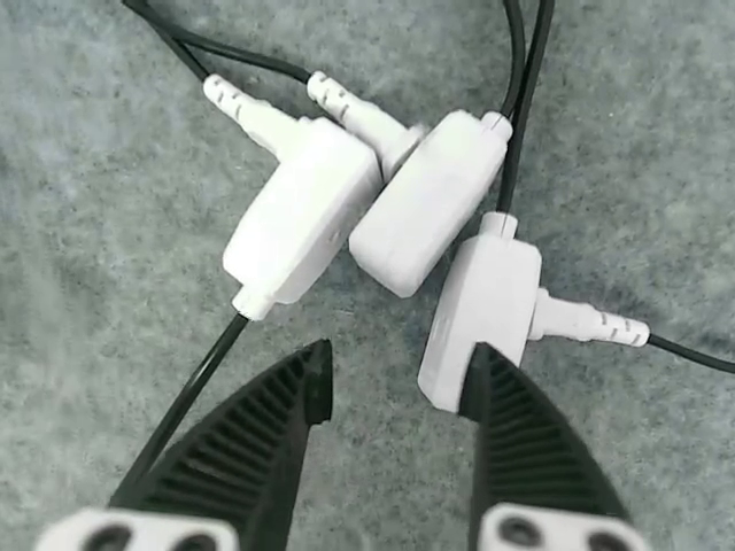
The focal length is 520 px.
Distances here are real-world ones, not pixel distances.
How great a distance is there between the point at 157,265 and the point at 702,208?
0.176 m

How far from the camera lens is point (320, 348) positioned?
0.124 metres

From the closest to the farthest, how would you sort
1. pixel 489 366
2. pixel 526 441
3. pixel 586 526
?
pixel 586 526 < pixel 526 441 < pixel 489 366

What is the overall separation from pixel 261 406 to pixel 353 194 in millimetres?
63

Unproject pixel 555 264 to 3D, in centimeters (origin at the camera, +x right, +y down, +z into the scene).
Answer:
(5.7, -0.4, 16.8)

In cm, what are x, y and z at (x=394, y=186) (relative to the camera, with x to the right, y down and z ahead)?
(0.4, -2.4, 14.0)

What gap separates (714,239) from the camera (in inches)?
6.54

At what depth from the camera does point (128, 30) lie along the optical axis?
166 mm

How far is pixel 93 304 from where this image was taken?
170mm

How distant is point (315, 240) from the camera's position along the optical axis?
0.139 m

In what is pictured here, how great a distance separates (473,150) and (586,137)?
0.160 feet

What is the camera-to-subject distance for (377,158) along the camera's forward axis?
0.143 metres

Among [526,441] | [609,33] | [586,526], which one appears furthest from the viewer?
[609,33]

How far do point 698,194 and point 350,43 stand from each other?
0.395ft

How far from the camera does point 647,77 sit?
0.163m

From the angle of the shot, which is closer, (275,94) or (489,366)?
(489,366)

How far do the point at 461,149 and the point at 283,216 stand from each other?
0.168 ft

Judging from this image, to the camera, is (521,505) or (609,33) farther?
(609,33)

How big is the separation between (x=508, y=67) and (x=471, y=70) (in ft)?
0.038

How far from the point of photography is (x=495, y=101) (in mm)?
165

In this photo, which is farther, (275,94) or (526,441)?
(275,94)

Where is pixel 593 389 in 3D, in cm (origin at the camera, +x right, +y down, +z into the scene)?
(7.0, 3.7, 17.0)

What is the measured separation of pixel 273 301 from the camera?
0.476ft
